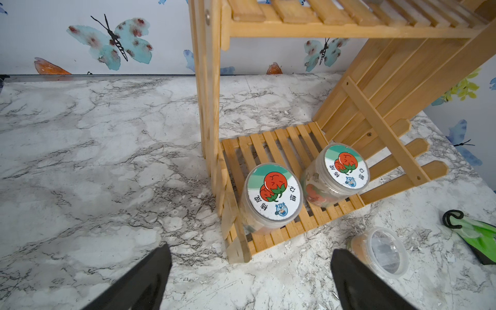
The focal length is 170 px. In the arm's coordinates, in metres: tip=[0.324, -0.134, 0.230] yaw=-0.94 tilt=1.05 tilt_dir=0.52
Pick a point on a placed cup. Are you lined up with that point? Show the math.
Placed cup: at (378, 248)
Spot straight below the gripper: (224, 269)
Offset right in the image ≈ 0.240 m
Offset up in the image ≈ 0.027 m
Image right, in the arm's axes = (cos(yaw), sin(yaw)) = (cos(-0.94), sin(-0.94)) = (0.590, -0.808)
Image up, in the arm's axes = (-sin(yaw), cos(yaw)) = (0.808, 0.590)
Move = offset right × image right + offset up × image up = 0.240 × (0.590, -0.808) + 0.027 × (0.808, 0.590) = (0.163, -0.178) m
Target = tip + move = (0.324, -0.134) + (0.163, -0.178) = (0.487, -0.312) m
Distance to move = √(0.163² + (-0.178)²) = 0.241 m
Lined up (within 0.02 m)? 0.241 ≥ 0.02, so no
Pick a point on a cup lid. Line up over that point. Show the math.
Cup lid: at (272, 185)
Spot straight below the gripper: (224, 269)
Offset right in the image ≈ 0.052 m
Offset up in the image ≈ 0.090 m
Image right, in the arm's axes = (cos(yaw), sin(yaw)) = (cos(-0.94), sin(-0.94)) = (0.590, -0.808)
Image up, in the arm's axes = (-sin(yaw), cos(yaw)) = (0.808, 0.590)
Move = offset right × image right + offset up × image up = 0.052 × (0.590, -0.808) + 0.090 × (0.808, 0.590) = (0.103, 0.011) m
Target = tip + move = (0.324, -0.134) + (0.103, 0.011) = (0.427, -0.123) m
Distance to move = √(0.103² + 0.011²) = 0.104 m
Lined up before the move (within 0.02 m)? 0.104 ≥ 0.02, so no
